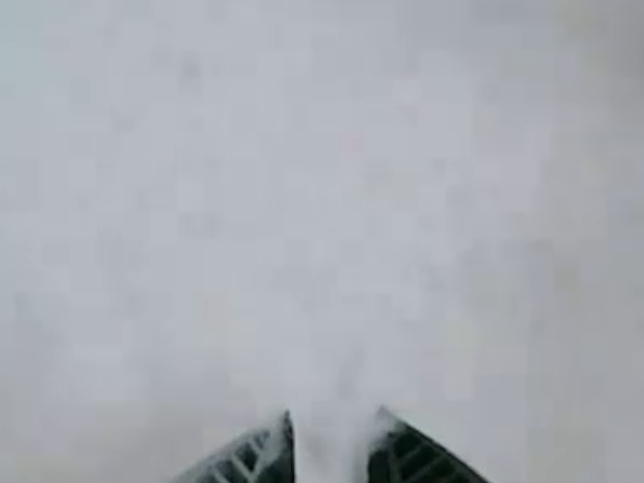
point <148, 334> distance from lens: 7.1 inches
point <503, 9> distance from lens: 8.3 inches
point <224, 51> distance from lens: 8.7 inches
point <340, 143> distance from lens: 7.8 inches
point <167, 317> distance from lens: 7.2 inches
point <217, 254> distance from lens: 7.4 inches
